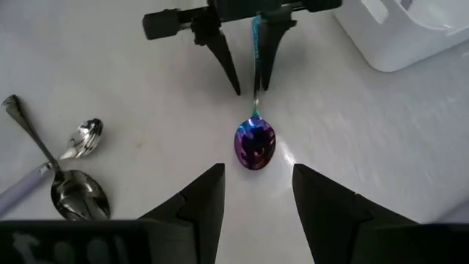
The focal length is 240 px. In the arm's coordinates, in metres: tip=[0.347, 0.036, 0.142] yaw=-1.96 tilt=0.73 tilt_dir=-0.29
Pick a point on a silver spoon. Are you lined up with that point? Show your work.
Silver spoon: at (80, 202)
Spot straight below the gripper: (260, 200)
Gap right in the picture ≈ -0.182 m
Gap up in the picture ≈ -0.002 m
Picture right, in the arm's axes = (cos(yaw), sin(yaw)) = (cos(-1.96), sin(-1.96)) = (-0.379, -0.925)
Picture up, in the arm's axes = (-sin(yaw), cos(yaw)) = (0.925, -0.379)
Move = gap right × picture right + gap up × picture up = -0.182 × (-0.379, -0.925) + (-0.002) × (0.925, -0.379) = (0.067, 0.169) m
New position = tip + move = (0.347, 0.036) + (0.067, 0.169) = (0.414, 0.205) m
Length of the move = √(0.067² + 0.169²) = 0.182 m
Lined up (within 0.02 m)? 0.182 ≥ 0.02, so no
